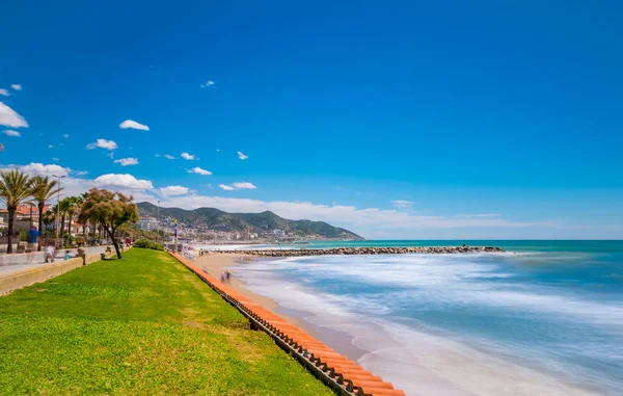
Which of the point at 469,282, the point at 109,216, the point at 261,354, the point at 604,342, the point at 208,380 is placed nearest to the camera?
the point at 208,380

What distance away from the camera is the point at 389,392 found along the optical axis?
27.6 ft

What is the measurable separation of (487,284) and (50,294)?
39.2 m

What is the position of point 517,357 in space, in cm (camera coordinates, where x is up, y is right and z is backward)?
(-620, 804, -1661)

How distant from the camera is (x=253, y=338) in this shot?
43.0ft

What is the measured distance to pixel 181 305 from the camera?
18.5 meters

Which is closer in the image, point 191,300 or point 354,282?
point 191,300

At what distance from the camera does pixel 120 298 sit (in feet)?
61.0

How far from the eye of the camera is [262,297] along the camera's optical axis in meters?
29.3

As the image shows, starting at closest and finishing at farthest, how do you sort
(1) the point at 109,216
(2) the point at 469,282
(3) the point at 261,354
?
(3) the point at 261,354 → (1) the point at 109,216 → (2) the point at 469,282

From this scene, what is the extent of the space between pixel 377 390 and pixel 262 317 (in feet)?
26.1

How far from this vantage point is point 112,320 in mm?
13773

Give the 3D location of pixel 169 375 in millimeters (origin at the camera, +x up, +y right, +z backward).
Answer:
(-3768, -3008, -9039)

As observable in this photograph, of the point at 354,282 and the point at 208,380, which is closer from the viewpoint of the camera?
the point at 208,380

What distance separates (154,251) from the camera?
226 ft

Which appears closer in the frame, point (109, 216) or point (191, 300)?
point (191, 300)

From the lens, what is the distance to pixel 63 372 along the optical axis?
28.4 ft

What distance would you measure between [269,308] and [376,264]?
52133 mm

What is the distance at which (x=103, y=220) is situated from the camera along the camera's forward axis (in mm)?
38188

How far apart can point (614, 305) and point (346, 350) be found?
1042 inches

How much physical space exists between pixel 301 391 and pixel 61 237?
6547cm

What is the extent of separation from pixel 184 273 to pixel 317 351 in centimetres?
2618

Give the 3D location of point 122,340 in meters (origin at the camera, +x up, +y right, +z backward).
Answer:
(-3.77, -5.02, -11.29)
